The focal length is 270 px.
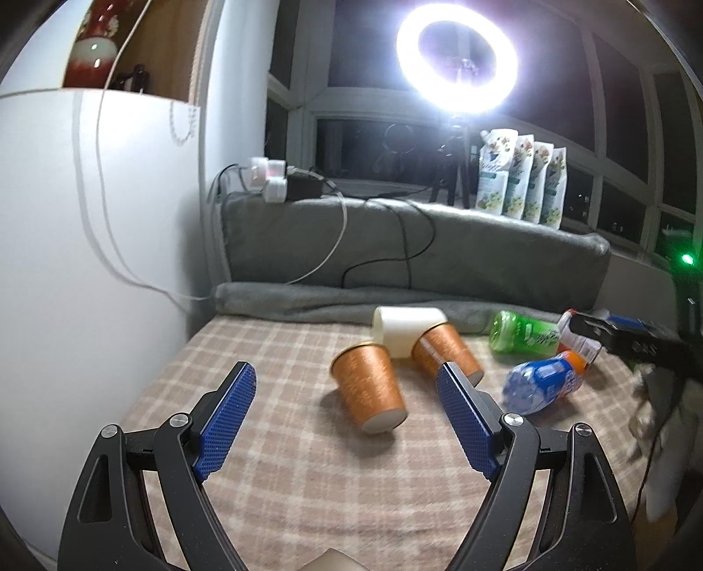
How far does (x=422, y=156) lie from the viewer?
1.065 m

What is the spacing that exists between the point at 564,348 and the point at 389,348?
306 mm

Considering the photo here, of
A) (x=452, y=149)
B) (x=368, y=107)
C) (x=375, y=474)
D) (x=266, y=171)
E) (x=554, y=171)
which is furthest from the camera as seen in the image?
(x=368, y=107)

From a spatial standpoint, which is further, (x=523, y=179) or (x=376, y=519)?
(x=523, y=179)

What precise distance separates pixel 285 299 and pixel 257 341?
0.087 meters

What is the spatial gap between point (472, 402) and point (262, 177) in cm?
43.5

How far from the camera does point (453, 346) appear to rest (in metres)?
0.311

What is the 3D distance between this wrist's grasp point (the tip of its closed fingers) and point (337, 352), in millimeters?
262

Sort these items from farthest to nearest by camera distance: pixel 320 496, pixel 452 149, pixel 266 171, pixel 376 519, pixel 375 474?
pixel 452 149 → pixel 266 171 → pixel 375 474 → pixel 320 496 → pixel 376 519

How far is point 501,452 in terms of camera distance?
6.1 cm

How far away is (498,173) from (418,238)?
32.0cm

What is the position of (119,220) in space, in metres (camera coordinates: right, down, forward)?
(-0.302, -0.096, 0.255)

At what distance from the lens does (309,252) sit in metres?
0.464

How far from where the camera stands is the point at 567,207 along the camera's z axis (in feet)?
3.413

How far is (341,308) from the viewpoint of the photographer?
1.479 feet

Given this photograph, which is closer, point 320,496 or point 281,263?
point 320,496

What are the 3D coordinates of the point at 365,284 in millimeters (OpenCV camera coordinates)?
(33, -13, 478)

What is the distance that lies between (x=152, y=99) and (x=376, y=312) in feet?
1.558

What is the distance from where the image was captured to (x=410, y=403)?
0.300 meters

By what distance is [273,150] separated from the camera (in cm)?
93.3

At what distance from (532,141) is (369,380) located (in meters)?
0.644

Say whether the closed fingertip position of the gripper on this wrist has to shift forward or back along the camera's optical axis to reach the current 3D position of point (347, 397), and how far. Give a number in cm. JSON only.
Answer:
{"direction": "forward", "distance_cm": 13.6}

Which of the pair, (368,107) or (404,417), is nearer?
(404,417)

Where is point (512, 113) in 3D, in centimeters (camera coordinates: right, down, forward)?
(77.4, -83.8, 88.2)

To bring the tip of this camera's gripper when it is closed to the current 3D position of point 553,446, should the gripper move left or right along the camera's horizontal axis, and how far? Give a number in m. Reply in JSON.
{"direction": "right", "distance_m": 0.065}

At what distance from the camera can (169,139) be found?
312 millimetres

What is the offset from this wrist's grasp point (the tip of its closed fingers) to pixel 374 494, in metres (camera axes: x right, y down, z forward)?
(0.025, 0.146, 0.062)
